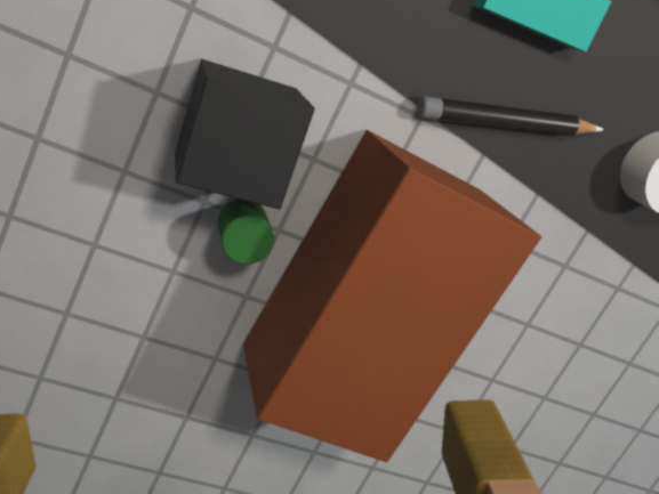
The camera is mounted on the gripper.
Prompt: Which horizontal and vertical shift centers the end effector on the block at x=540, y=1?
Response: 14.4 centimetres right; 7.8 centimetres up.

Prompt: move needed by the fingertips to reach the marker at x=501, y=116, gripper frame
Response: 13.2 centimetres right; 1.8 centimetres up; 24.0 centimetres forward.

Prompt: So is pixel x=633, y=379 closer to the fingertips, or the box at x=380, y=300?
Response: The box at x=380, y=300.

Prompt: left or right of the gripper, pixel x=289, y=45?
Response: Right.

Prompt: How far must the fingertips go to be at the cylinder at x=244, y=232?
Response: 20.7 centimetres.

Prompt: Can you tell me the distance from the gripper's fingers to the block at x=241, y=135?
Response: 18.1 centimetres.

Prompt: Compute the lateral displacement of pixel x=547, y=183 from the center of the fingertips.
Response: 17.1 centimetres right.

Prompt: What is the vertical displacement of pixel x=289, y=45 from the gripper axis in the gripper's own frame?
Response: 5.7 centimetres up.

